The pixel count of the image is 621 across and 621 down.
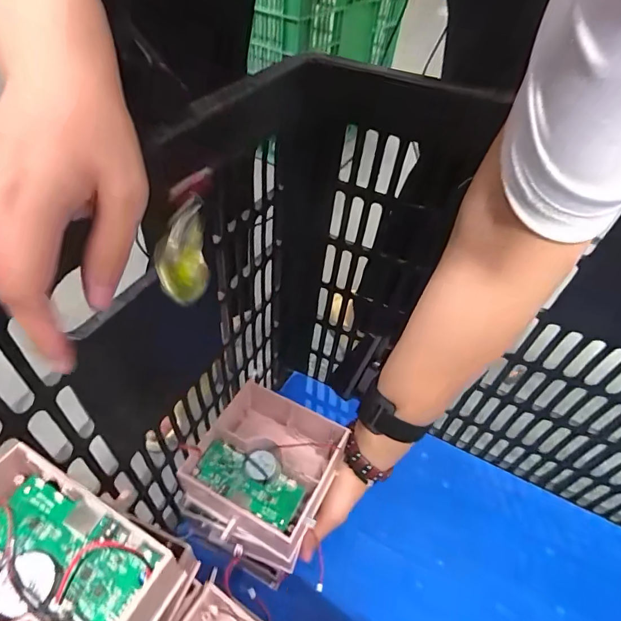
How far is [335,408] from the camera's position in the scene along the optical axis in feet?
1.888

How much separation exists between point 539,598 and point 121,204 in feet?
1.804

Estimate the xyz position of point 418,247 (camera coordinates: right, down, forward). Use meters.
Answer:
(0.100, -0.056, 0.401)

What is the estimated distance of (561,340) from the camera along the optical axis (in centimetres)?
40.1

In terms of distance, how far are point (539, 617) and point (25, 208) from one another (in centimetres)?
57.3

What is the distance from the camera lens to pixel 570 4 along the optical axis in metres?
0.193

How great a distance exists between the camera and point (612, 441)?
0.443 m

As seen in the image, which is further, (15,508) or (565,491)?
(565,491)

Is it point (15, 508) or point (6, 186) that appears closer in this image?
point (6, 186)

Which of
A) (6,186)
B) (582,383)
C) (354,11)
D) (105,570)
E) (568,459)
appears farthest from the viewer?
(354,11)

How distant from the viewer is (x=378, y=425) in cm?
33.0

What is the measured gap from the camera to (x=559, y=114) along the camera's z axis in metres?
0.197

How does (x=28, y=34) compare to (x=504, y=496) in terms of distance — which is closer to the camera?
(x=28, y=34)

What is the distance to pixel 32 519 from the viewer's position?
0.180m

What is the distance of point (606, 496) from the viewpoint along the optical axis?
48.1 centimetres

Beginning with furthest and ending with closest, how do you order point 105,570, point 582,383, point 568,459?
point 568,459, point 582,383, point 105,570

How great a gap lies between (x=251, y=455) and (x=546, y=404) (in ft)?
1.072

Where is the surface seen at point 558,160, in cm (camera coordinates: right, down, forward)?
(11.3, -6.7, 20.4)

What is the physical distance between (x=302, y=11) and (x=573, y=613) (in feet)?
3.381

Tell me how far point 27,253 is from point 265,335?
1.162 ft

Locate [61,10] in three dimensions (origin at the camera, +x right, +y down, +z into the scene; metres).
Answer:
(-0.106, -0.125, 0.176)

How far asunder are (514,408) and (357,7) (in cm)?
93.1

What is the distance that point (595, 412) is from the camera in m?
0.432
